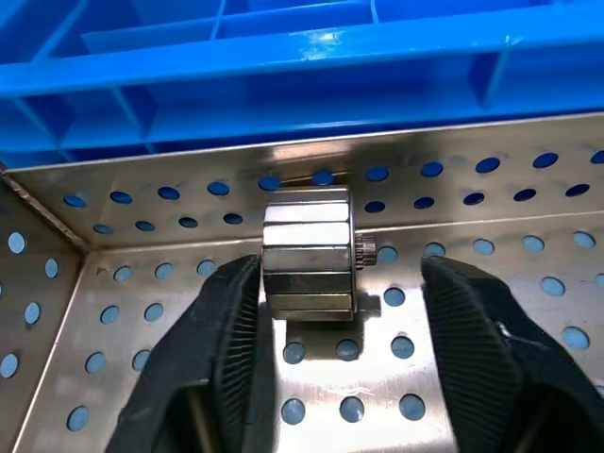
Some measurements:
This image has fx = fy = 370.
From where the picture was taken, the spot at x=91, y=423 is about 9.9cm away.
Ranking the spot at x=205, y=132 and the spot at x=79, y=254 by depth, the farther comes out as the spot at x=79, y=254.
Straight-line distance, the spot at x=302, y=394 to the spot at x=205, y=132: 7.4cm.
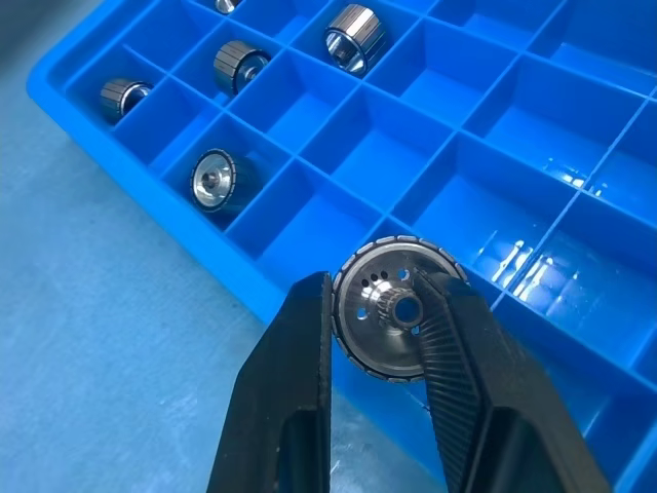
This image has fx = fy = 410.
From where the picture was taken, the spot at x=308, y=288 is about 9.2cm away.
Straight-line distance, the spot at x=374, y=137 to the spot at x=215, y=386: 15.5cm.
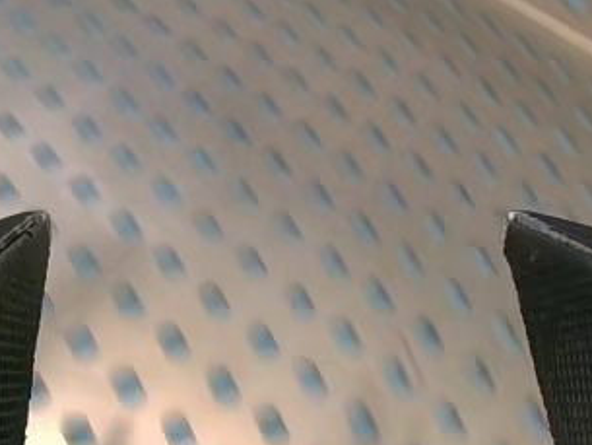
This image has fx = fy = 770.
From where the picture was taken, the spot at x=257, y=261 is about 20.1cm away.
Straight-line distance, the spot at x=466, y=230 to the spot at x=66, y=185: 11.1cm.
